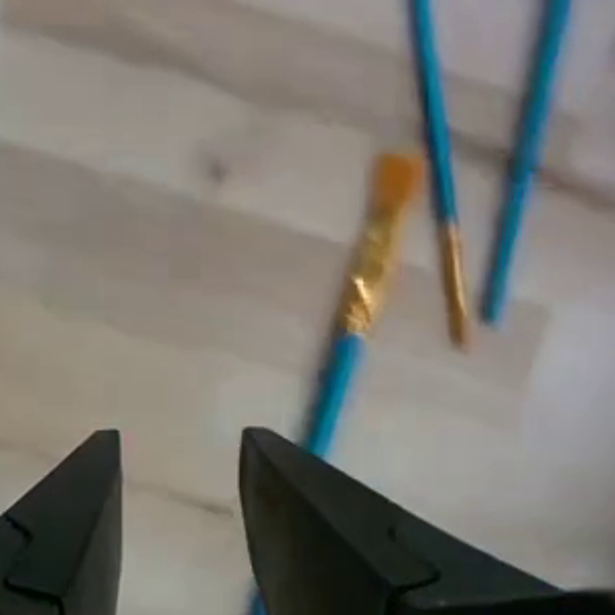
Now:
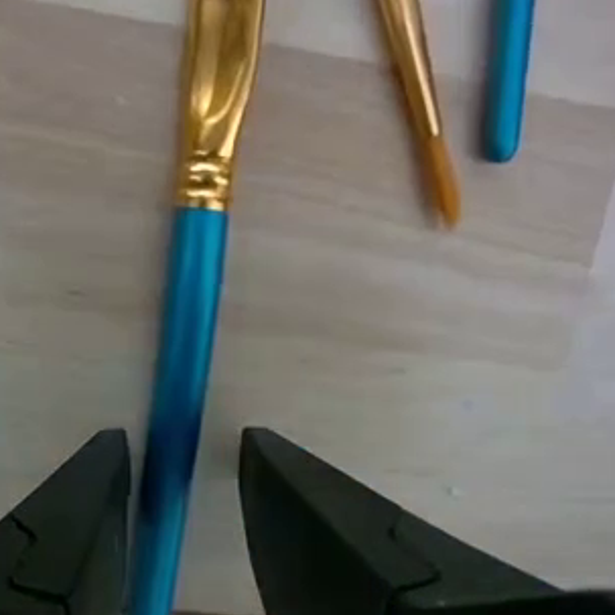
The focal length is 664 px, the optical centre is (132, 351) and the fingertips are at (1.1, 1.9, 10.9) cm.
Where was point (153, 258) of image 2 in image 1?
[323, 350]
